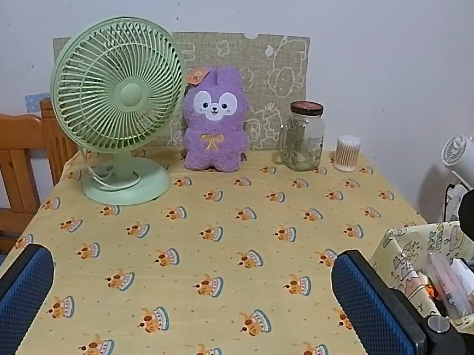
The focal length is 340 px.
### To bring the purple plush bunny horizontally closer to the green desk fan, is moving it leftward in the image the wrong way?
no

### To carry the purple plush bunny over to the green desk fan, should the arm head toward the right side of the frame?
no

